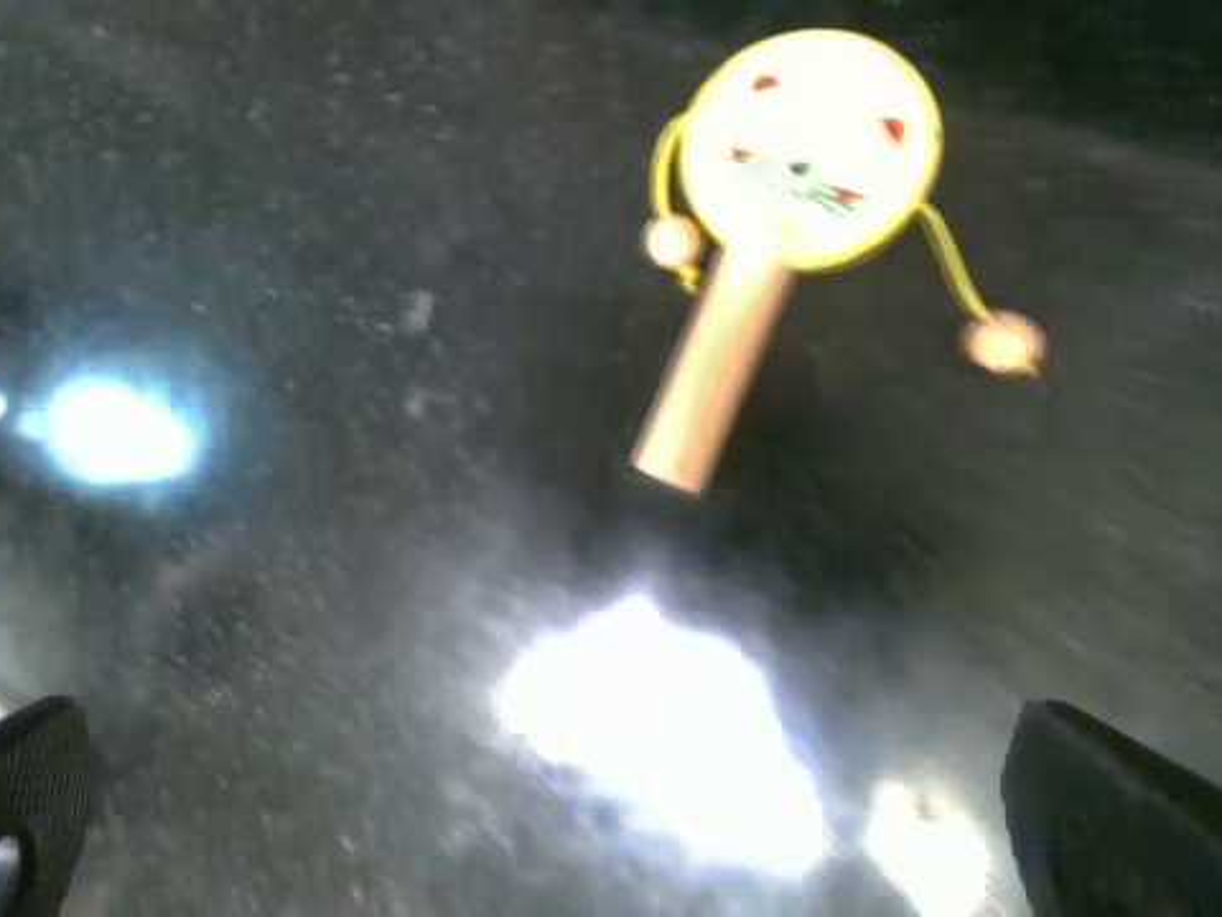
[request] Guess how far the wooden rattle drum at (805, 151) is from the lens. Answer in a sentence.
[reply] The wooden rattle drum at (805, 151) lies at roughly 6.8 inches from the camera.
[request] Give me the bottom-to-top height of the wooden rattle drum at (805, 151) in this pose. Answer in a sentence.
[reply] The wooden rattle drum at (805, 151) rises 0.7 inches from the floor.
